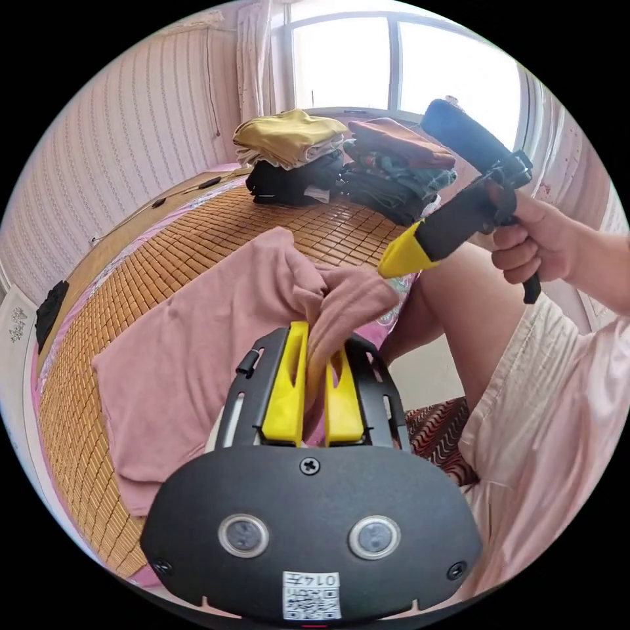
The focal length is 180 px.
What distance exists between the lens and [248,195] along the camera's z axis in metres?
0.69

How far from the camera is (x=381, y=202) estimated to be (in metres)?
0.52

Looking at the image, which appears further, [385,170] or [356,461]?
[385,170]

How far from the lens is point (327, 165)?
52.7 cm

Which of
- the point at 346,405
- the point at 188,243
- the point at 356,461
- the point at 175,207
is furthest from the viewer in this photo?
the point at 175,207

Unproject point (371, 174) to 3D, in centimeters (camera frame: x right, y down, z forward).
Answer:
(18.8, -50.2, 49.4)

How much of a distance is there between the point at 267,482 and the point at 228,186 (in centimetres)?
127.0

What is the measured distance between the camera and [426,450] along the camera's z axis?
0.962ft

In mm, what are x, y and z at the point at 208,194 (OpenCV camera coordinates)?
(-620, -725, 795)

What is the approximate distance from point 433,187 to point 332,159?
0.39 m

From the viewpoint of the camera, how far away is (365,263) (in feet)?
1.34

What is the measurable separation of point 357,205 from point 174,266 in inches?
25.64

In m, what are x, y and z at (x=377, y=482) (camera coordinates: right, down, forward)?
(0.018, 0.047, 0.040)

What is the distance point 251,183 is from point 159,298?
1.689 ft

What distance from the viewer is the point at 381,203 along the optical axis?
1.716ft

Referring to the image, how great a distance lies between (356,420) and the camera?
6.3 centimetres

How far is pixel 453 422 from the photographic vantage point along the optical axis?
0.30 meters

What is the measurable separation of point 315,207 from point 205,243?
0.39 m

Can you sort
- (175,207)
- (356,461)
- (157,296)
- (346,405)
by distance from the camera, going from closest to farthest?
(356,461) < (346,405) < (157,296) < (175,207)

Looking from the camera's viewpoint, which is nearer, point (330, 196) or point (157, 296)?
point (157, 296)

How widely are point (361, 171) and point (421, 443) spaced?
0.84 meters

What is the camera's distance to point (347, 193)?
62.1 centimetres

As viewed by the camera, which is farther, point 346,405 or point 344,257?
point 344,257
